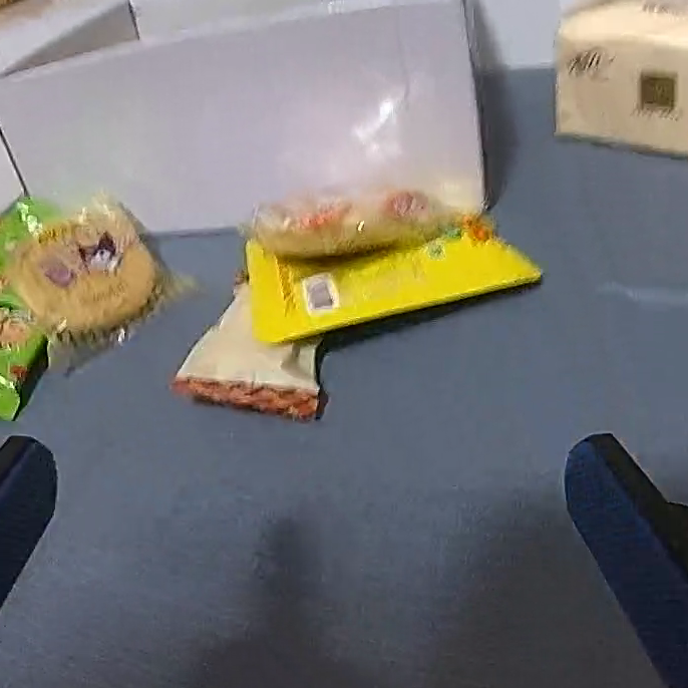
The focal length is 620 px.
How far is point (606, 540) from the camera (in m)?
0.09
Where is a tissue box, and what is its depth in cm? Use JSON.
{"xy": [642, 75], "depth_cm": 30.7}
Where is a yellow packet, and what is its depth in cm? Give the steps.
Location: (296, 297)
Opposite edges: (250, 293), (533, 264)
Size in the image = sqrt((533 - 250)^2 + (293 - 264)^2) = 284 px
Physical size ≈ 12.5 cm
Depth = focal length * physical size / size in the image = 620 * 12.5 / 284 = 27.3 cm
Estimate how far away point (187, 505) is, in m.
0.21
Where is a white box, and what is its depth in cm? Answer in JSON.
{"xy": [202, 124], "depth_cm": 32.0}
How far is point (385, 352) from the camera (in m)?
0.25
